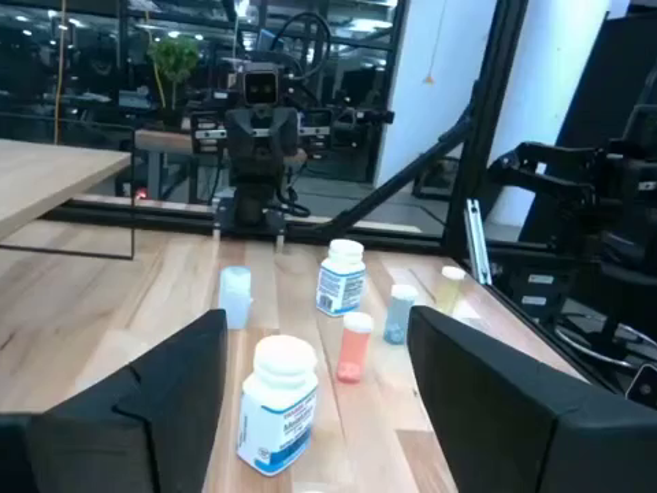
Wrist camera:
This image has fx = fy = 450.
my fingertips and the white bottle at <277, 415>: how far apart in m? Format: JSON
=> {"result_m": 0.191}
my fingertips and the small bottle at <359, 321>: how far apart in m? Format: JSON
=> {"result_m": 0.291}
